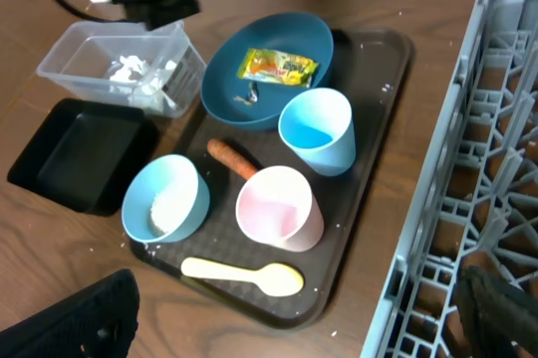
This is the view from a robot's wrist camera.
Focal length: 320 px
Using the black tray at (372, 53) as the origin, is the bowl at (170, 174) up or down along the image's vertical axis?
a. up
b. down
b
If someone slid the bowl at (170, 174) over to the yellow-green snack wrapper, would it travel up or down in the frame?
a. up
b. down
a
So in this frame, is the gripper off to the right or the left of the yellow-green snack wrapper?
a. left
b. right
b
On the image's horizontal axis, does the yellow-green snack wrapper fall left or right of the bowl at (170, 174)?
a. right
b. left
a
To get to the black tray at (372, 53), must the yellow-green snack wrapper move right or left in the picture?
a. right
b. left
a
